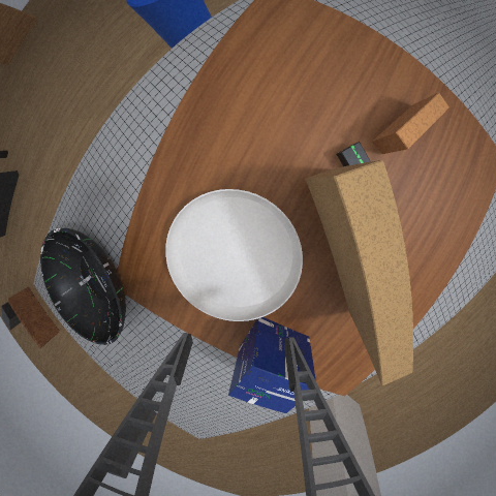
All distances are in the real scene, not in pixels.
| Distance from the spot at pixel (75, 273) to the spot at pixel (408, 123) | 17 inches |
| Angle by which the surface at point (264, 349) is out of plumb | 0 degrees |
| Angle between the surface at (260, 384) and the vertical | 90 degrees |
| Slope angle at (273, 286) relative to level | 1 degree |
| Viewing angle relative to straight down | 19 degrees |
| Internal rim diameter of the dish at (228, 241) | 5 inches |
